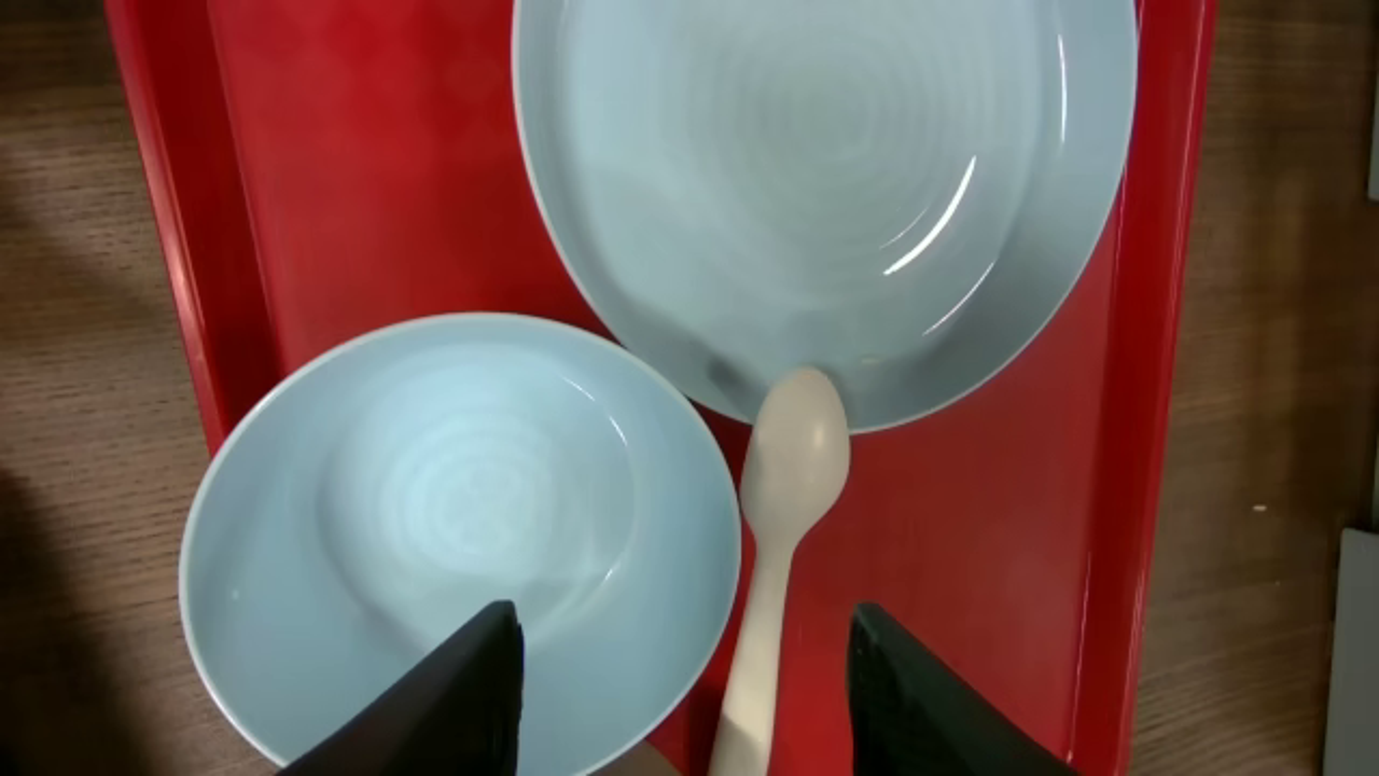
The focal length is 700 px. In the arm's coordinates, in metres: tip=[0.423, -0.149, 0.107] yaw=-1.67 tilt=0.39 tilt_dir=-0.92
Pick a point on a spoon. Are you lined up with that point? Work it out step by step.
Spoon: pixel (798, 449)
Where the gripper would land: (572, 432)
Offset right in the picture ≈ 0.057 m
Offset up in the picture ≈ -0.001 m
Picture right, in the arm's axes = (cos(yaw), sin(yaw)) = (cos(-1.67), sin(-1.67)) = (-0.099, -0.995)
Picture up, in the arm's axes = (-sin(yaw), cos(yaw)) = (0.995, -0.099)
Move = offset right × picture right + offset up × picture up = 0.057 × (-0.099, -0.995) + (-0.001) × (0.995, -0.099) = (-0.007, -0.057) m
Target = tip + move = (0.423, -0.149) + (-0.007, -0.057) = (0.416, -0.206) m
Distance to move = √((-0.007)² + (-0.057)²) = 0.057 m
Lined up (within 0.02 m)? 0.057 ≥ 0.02, so no
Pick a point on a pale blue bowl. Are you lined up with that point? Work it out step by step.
Pale blue bowl: pixel (477, 464)
Where the gripper would land: (572, 432)
Offset right in the picture ≈ -0.026 m
Offset up in the picture ≈ -0.008 m
Picture right, in the arm's axes = (cos(yaw), sin(yaw)) = (cos(-1.67), sin(-1.67)) = (-0.099, -0.995)
Picture up, in the arm's axes = (-sin(yaw), cos(yaw)) = (0.995, -0.099)
Move = offset right × picture right + offset up × picture up = -0.026 × (-0.099, -0.995) + (-0.008) × (0.995, -0.099) = (-0.005, 0.027) m
Target = tip + move = (0.423, -0.149) + (-0.005, 0.027) = (0.418, -0.122) m
Distance to move = √((-0.005)² + 0.027²) = 0.027 m
Lined up (within 0.02 m)? 0.027 ≥ 0.02, so no
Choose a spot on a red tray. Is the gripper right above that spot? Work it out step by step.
Red tray: pixel (324, 106)
Where the gripper would land: (572, 432)
Offset right in the picture ≈ -0.059 m
Offset up in the picture ≈ 0.086 m
Picture right, in the arm's axes = (cos(yaw), sin(yaw)) = (cos(-1.67), sin(-1.67)) = (-0.099, -0.995)
Picture up, in the arm's axes = (-sin(yaw), cos(yaw)) = (0.995, -0.099)
Move = offset right × picture right + offset up × picture up = -0.059 × (-0.099, -0.995) + 0.086 × (0.995, -0.099) = (0.091, 0.050) m
Target = tip + move = (0.423, -0.149) + (0.091, 0.050) = (0.514, -0.099) m
Distance to move = √(0.091² + 0.050²) = 0.104 m
Lined up (within 0.02 m)? 0.104 ≥ 0.02, so no
